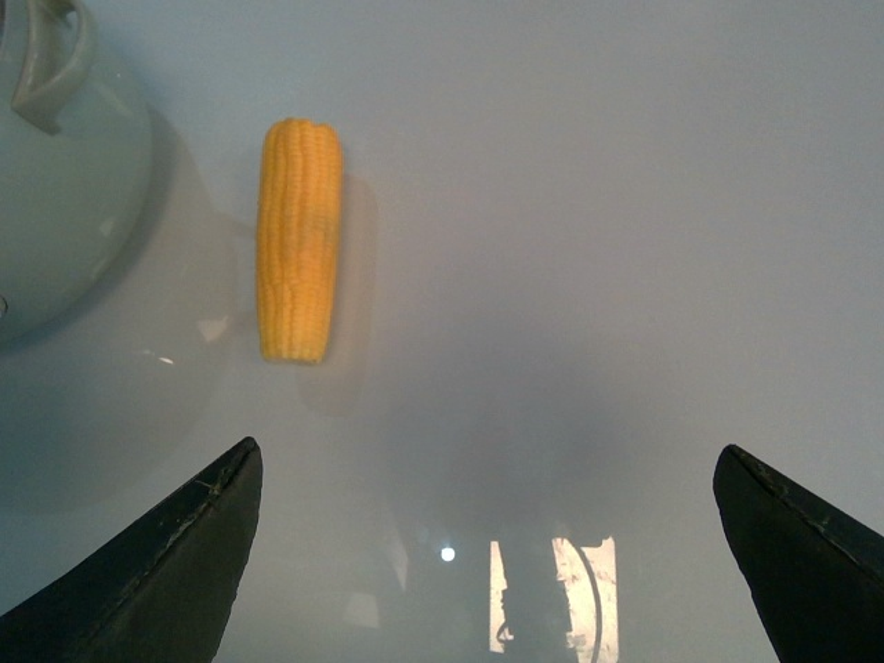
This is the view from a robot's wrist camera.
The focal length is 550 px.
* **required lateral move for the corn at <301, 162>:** Left.
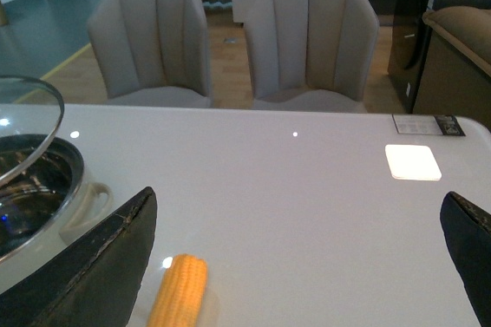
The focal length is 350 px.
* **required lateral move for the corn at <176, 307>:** Left.
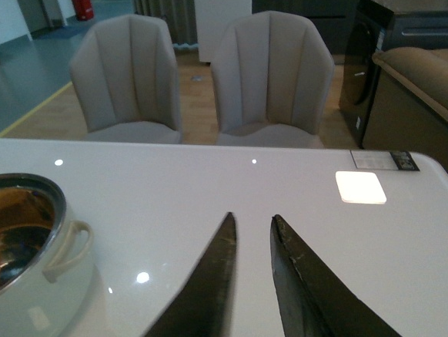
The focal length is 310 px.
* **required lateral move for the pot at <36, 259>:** Left.
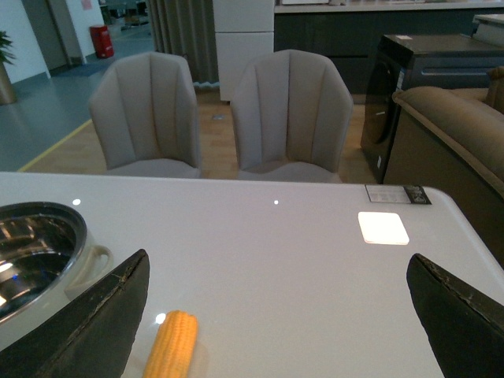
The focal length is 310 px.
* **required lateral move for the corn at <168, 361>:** Left.
